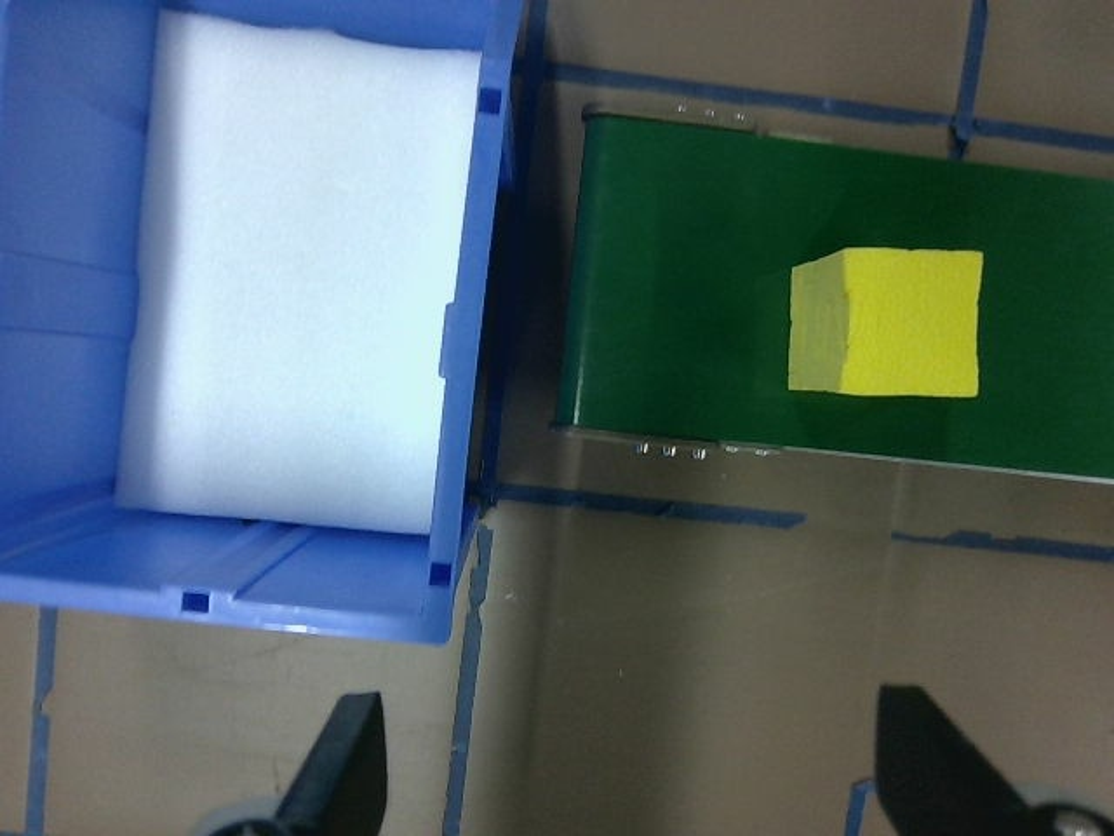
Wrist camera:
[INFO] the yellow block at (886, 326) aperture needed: 81 millimetres.
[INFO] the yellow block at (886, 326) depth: 321 millimetres.
